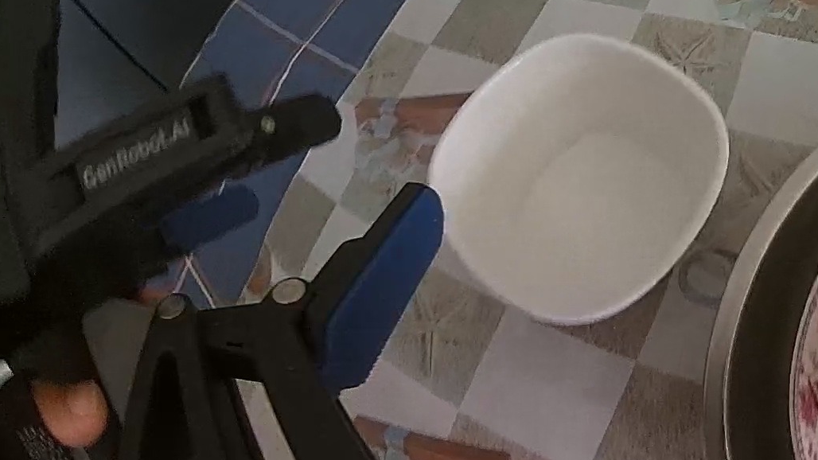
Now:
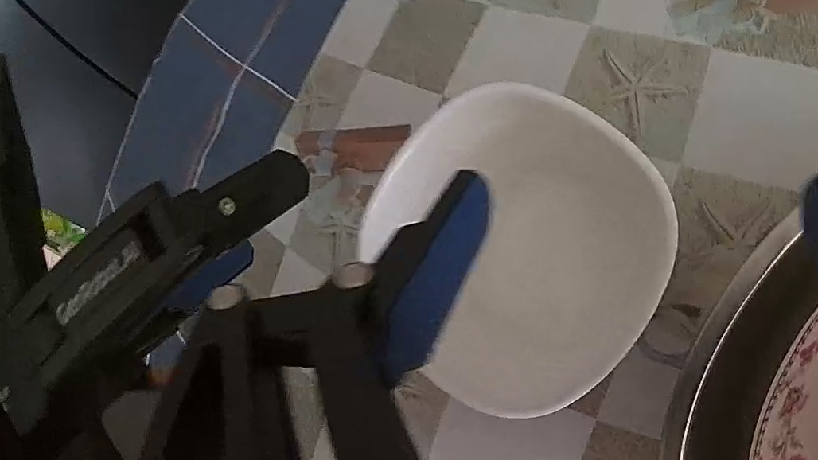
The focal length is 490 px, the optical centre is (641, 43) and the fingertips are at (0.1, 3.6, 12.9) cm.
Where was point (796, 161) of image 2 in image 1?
out of view
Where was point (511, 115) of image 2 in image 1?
[580, 64]
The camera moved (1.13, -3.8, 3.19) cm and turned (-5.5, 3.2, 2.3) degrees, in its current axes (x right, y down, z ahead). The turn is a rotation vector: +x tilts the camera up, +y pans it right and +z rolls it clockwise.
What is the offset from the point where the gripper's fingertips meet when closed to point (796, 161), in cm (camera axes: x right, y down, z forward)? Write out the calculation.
In image 1: out of view, so can't triangulate
Depth by eye ≈ 20.9 cm
Right of the camera ≈ 7.0 cm
Down from the camera ≈ 5.3 cm
Offset = (right, down, depth) - fingertips = (7.0, 5.3, 20.9) - (0.1, 3.6, 12.9) = (6.9, 1.7, 8.0) cm
Between the fingers? no
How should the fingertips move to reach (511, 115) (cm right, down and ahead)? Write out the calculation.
In image 1: (580, 64)
Lens distortion: small
With the camera's turn undone = (580, 64) rotated by (5.5, -3.2, -2.3) degrees = (552, 20)
Shift in y = 20 - 115 = -95 px
Pixels from centre = 20 - 43 = -23 px
Depth = (focal length × move down - pixels from centre × move ahead) / shift = (490 × (-3.8) - (-23) × 3.19) / (-95) = (-1862 - (-73.37)) / (-95) = -1788.63 / (-95) = 18.8 cm
Right of the camera ≈ -5.2 cm
Down from the camera ≈ 2.9 cm
Offset = (right, down, depth) - fingertips = (-5.2, 2.9, 18.8) - (0.1, 3.6, 12.9) = (-5.3, -0.7, 5.9) cm
Between the fingers? no
